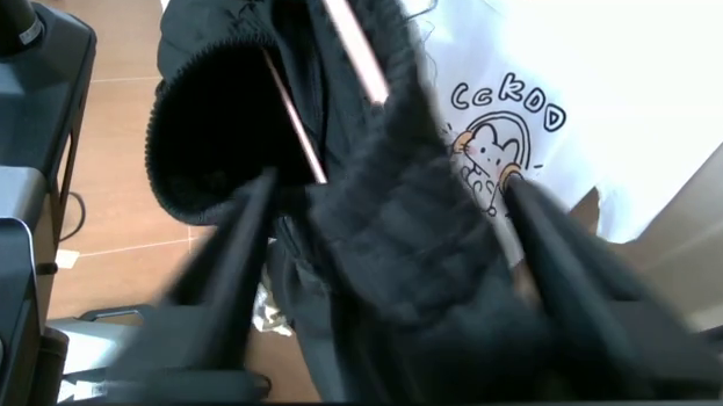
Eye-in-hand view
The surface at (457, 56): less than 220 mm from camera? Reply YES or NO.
NO
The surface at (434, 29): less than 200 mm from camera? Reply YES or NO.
NO
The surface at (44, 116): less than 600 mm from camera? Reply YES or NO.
YES
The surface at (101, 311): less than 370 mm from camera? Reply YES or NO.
NO
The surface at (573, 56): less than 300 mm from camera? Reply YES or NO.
NO
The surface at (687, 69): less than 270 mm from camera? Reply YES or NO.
NO
